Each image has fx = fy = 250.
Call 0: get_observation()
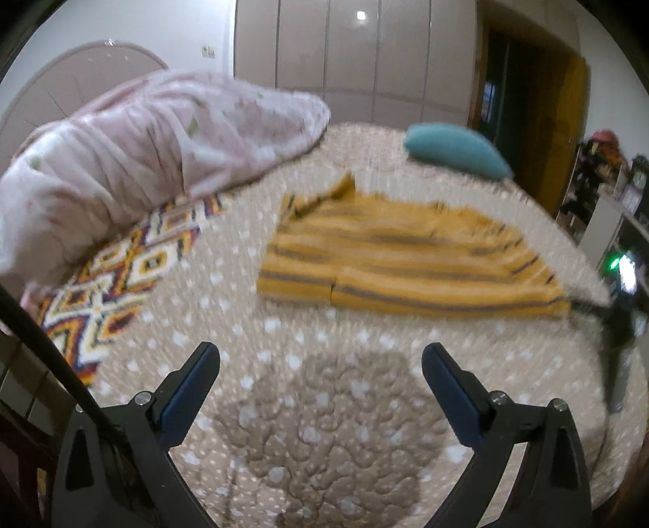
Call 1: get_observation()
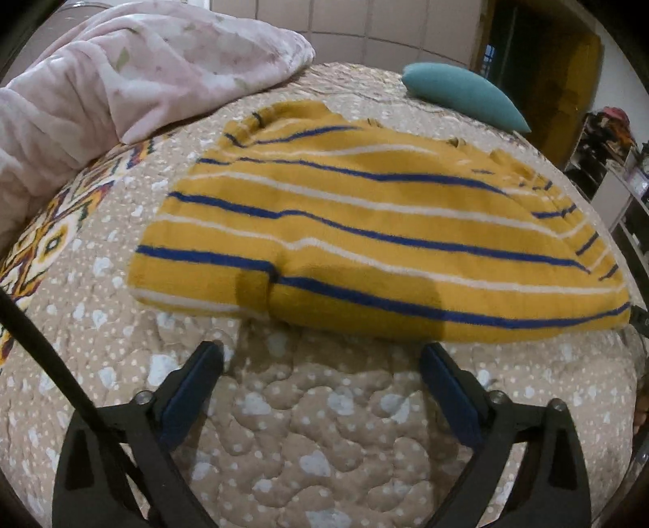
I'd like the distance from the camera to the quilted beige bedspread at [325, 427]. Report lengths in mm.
88
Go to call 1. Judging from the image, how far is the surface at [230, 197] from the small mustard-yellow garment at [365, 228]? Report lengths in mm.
75
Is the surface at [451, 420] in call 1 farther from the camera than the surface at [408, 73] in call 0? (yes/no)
No.
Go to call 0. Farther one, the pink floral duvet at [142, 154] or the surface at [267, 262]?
pink floral duvet at [142, 154]
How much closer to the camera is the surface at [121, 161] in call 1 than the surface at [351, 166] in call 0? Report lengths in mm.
416
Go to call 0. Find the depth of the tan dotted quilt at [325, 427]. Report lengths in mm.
156
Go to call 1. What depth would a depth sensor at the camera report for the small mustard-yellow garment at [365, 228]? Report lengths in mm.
128
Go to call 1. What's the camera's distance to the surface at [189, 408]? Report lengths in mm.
70
